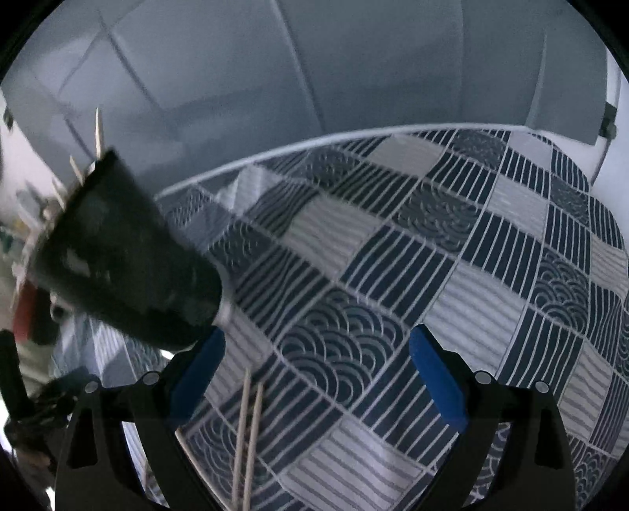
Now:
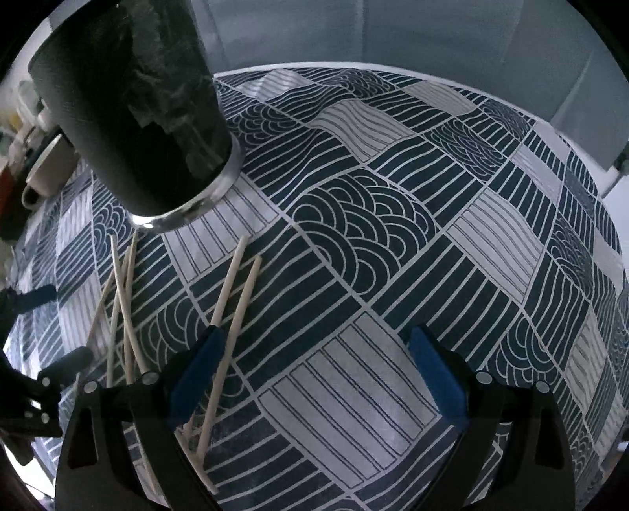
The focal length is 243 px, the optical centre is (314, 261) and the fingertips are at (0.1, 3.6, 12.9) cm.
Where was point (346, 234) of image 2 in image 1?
[325, 357]
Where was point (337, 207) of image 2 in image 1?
[315, 336]
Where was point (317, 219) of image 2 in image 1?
[300, 351]
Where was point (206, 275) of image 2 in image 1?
[228, 399]
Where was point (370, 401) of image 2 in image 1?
[358, 477]
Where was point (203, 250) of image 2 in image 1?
[220, 379]
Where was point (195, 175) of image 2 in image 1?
[195, 324]
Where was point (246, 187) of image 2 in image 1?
[241, 322]
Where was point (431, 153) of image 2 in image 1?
[399, 242]
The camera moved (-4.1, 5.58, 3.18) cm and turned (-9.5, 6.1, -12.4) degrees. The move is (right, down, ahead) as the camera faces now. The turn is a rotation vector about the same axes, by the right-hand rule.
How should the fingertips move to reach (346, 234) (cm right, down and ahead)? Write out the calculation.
In image 1: (325, 357)
Lens distortion: too large to triangulate
Depth by eye: about 14.2 cm
Right of the camera = (x - centre x) * depth / focal length = (346 - 314) * 14.2 / 243 = 1.9 cm
Down from the camera = (y - centre y) * depth / focal length = (234 - 261) * 14.2 / 243 = -1.6 cm
Offset = (right, down, depth) - fingertips = (1.9, -1.6, 14.2) - (0.1, 3.6, 12.9) = (1.8, -5.2, 1.3) cm
Would the fingertips close on that exact spot? no
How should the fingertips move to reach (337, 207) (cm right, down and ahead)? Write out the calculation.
In image 1: (315, 336)
Lens distortion: small
Corrected for the turn = (315, 336) rotated by (9.5, -6.1, 12.4) degrees = (278, 290)
Parallax in y = 290 - 207 = 83 px
Pixels from centre = 290 - 261 = 29 px
Depth = (focal length * move down - pixels from centre * move ahead) / parallax = (243 * 5.58 - 29 * 3.18) / 83 = (1355.94 - 92.22) / 83 = 1263.72 / 83 = 15.2 cm
Right of the camera = (x - centre x) * depth / focal length = (337 - 314) * 15.2 / 243 = 1.4 cm
Down from the camera = (y - centre y) * depth / focal length = (207 - 261) * 15.2 / 243 = -3.4 cm
Offset = (right, down, depth) - fingertips = (1.4, -3.4, 15.2) - (0.1, 3.6, 12.9) = (1.3, -7.0, 2.3) cm
Would the fingertips close on that exact spot? no
